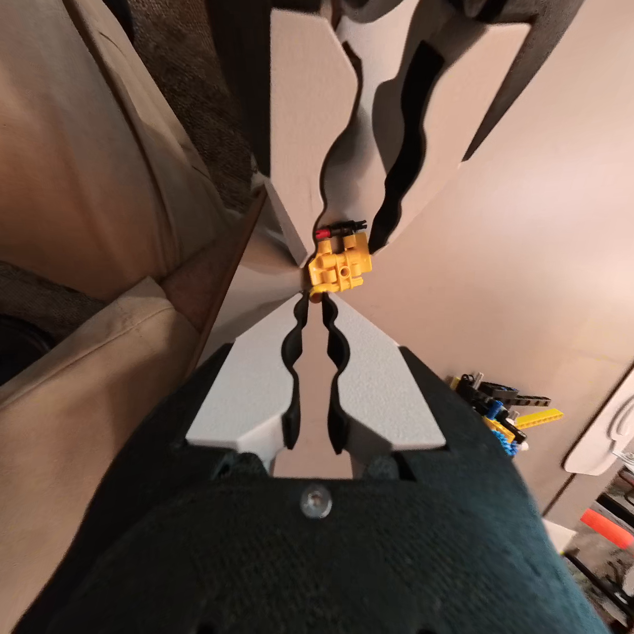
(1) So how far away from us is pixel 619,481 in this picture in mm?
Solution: ~2756 millimetres.
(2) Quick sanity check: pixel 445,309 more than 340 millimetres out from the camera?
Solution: No.
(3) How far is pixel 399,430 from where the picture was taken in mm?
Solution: ~66 millimetres.
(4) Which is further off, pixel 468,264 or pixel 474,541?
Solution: Pixel 468,264.
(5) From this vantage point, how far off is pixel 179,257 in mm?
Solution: ~230 millimetres.
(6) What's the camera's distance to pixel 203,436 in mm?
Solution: ~65 millimetres.
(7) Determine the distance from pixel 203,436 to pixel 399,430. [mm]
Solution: ~48 millimetres.
